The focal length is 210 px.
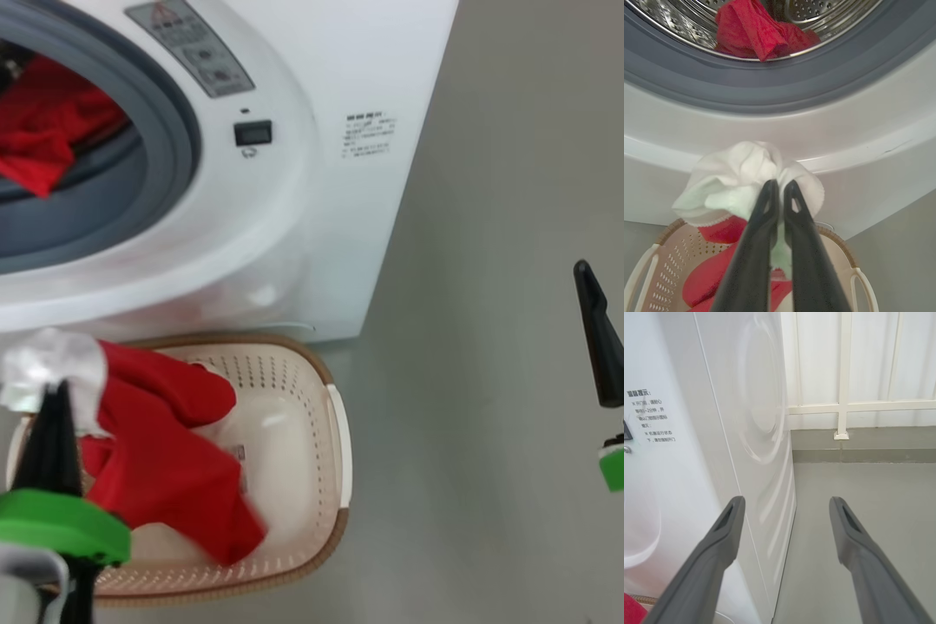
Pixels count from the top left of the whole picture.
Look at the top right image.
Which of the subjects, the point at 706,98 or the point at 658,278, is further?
the point at 658,278

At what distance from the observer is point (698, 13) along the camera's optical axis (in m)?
0.23

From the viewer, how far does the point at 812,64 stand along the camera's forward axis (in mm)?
208

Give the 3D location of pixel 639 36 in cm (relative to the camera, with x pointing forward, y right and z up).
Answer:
(21.3, -14.2, 12.1)

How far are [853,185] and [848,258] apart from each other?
0.426 feet

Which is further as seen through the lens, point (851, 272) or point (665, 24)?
point (851, 272)

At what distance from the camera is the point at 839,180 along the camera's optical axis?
10.53 inches

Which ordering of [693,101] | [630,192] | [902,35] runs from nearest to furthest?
[902,35]
[693,101]
[630,192]

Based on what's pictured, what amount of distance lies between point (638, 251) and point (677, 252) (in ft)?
0.35

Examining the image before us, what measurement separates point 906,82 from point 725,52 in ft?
0.61

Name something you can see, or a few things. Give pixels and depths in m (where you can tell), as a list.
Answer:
- basket [838, 244]: 0.329 m
- white cloth [736, 173]
- red garment [758, 31]: 0.215 m

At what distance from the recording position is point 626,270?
1.166 feet

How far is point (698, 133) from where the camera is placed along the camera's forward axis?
23.7 cm

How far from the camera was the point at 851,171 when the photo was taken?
0.824 feet

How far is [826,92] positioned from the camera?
0.635 ft

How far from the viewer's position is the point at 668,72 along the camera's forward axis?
21.0 cm

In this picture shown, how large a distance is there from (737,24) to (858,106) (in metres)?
0.15

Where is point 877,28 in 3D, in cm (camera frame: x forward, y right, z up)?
(16.8, 7.8, 10.2)
